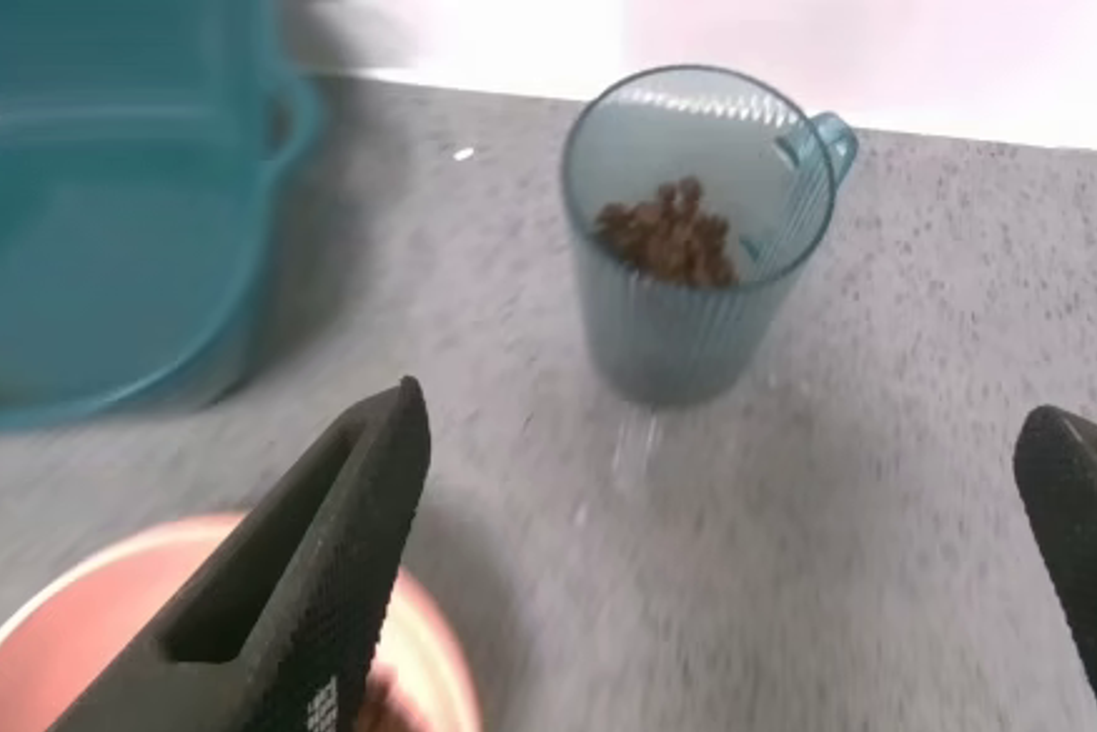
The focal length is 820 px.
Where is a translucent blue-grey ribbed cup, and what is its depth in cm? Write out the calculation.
Location: (690, 121)
Edge pixels: (608, 380), (745, 76)
Size in pixels = sqrt((745 - 608)^2 + (380 - 76)^2) = 333 px
Actual size: about 11.8 cm
Depth = focal length * actual size / size in pixels = 820 * 11.8 / 333 = 29.1 cm
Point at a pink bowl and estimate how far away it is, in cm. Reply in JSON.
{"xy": [71, 627], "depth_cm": 23.6}
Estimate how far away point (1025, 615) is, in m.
0.320
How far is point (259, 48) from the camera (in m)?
0.278
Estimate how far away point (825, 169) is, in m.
0.256
